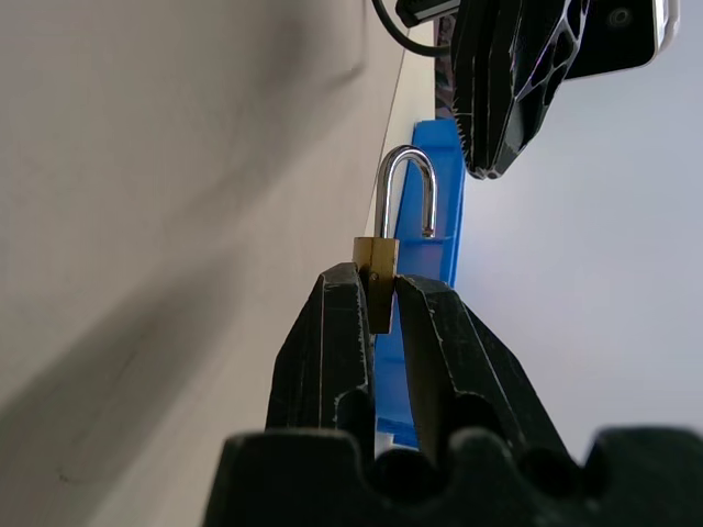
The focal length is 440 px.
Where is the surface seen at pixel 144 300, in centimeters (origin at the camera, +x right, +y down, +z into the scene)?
(-5.2, 1.0, 11.1)

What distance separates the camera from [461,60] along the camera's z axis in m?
0.120

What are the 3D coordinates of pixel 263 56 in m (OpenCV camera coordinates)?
(-0.029, -0.073, 0.154)

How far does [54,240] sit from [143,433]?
0.184 feet

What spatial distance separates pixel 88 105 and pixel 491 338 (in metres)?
0.093

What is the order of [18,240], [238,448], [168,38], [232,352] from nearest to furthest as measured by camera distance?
1. [238,448]
2. [18,240]
3. [168,38]
4. [232,352]

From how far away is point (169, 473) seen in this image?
12.6 centimetres

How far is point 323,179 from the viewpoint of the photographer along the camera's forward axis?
0.725 ft

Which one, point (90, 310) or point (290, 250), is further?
point (290, 250)

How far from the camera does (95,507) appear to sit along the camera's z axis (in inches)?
3.95

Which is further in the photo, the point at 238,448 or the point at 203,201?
the point at 203,201

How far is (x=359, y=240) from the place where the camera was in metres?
0.113

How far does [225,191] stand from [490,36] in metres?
0.091

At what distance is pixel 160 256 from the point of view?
11.5 cm

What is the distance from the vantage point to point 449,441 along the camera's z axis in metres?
0.060

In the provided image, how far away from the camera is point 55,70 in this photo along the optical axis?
8.3cm

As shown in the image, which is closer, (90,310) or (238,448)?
(238,448)

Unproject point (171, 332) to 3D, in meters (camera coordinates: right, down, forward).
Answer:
(-0.049, 0.020, 0.122)

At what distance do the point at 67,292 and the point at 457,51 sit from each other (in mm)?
115

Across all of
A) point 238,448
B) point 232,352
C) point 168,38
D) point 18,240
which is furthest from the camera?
point 232,352

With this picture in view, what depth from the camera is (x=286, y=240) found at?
186 mm

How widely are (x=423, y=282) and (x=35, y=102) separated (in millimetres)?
82
